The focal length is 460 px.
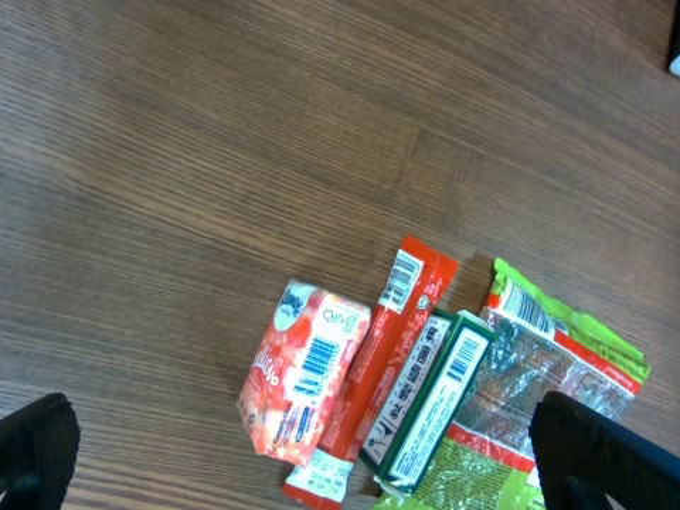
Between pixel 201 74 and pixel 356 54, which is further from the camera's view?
pixel 356 54

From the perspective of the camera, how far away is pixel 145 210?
8.41 inches

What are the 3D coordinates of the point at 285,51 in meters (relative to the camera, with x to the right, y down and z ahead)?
(-0.028, -0.104, 0.233)

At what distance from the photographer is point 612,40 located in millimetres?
304

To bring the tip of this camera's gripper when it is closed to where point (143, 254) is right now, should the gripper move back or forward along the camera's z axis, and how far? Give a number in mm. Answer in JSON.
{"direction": "forward", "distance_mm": 120}

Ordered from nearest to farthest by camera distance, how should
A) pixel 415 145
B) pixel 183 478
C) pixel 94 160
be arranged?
pixel 94 160, pixel 183 478, pixel 415 145

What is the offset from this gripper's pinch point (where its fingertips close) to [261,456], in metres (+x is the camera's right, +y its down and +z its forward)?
(-0.034, 0.073, 0.145)

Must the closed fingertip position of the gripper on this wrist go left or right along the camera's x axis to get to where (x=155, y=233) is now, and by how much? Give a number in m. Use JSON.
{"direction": "left", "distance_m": 0.081}

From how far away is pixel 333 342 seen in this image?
19.3cm

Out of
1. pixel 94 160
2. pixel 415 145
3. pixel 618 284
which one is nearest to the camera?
pixel 94 160

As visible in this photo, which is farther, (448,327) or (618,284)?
(618,284)

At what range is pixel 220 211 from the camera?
226 mm

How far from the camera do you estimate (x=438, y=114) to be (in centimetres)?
26.4

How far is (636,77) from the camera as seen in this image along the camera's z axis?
31.2 centimetres

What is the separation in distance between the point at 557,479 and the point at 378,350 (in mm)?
162

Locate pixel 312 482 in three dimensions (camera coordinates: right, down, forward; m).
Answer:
(-0.015, 0.122, 0.244)

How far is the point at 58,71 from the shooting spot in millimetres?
198

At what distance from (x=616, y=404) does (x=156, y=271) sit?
0.949 feet

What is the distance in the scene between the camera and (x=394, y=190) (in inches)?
10.14

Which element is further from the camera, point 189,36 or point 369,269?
point 369,269

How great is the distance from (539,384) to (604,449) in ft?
0.694

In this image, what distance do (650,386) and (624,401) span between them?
45 mm

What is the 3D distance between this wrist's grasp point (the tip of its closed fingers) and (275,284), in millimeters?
146

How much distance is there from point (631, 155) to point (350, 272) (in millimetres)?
209

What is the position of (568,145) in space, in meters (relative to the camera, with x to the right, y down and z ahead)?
(0.142, -0.068, 0.296)

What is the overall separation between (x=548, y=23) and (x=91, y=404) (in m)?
0.333

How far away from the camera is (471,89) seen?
0.888 feet
